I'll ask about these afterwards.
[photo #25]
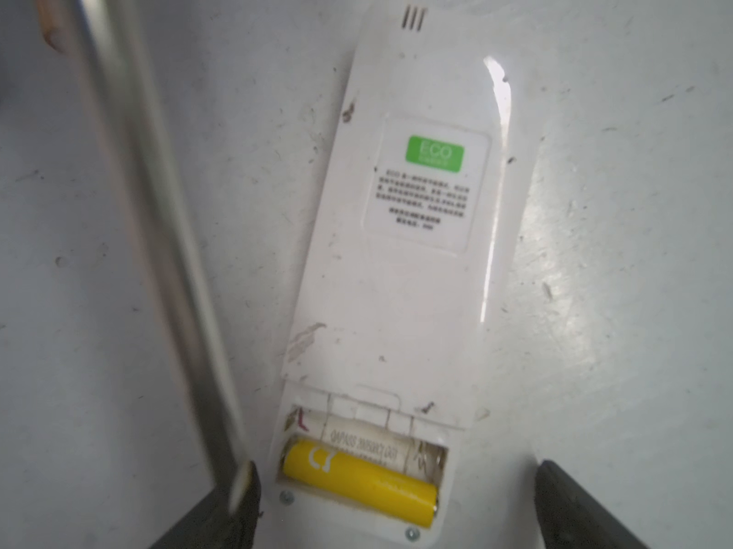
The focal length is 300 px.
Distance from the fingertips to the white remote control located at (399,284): 5.5 cm.
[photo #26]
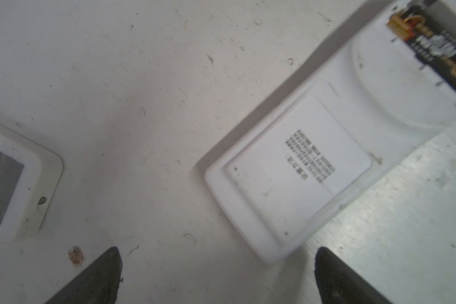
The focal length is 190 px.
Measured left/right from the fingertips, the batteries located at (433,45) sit 9.5 cm right.
